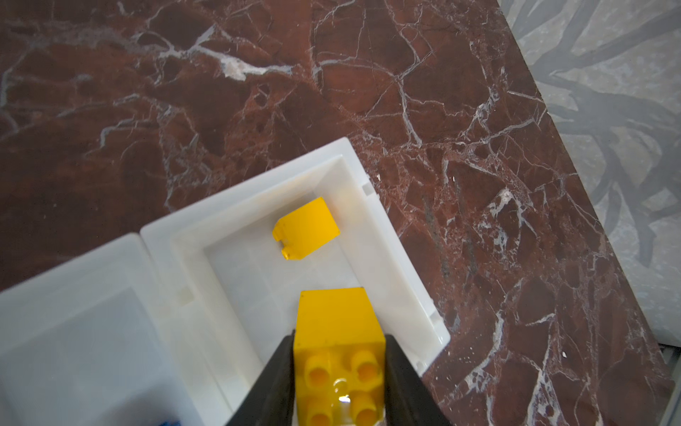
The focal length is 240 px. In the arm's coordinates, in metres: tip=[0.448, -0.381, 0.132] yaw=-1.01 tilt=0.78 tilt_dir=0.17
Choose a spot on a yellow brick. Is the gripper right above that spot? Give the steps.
Yellow brick: at (339, 342)
Where the gripper would land: (338, 347)
Error right in the picture ≈ -0.005 m
Error up in the picture ≈ 0.005 m
Picture right, in the arm's axes = (cos(yaw), sin(yaw)) = (cos(-1.01), sin(-1.01)) = (0.532, -0.847)
Picture up, in the arm's axes = (-sin(yaw), cos(yaw)) = (0.847, 0.532)
Move = error right × picture right + error up × picture up = -0.005 × (0.532, -0.847) + 0.005 × (0.847, 0.532) = (0.002, 0.007) m
Goal = tip + move = (0.448, -0.381) + (0.002, 0.007) = (0.450, -0.374) m
Distance to move = √(0.002² + 0.007²) = 0.007 m
Lined up (within 0.02 m)? 0.007 < 0.02, so yes
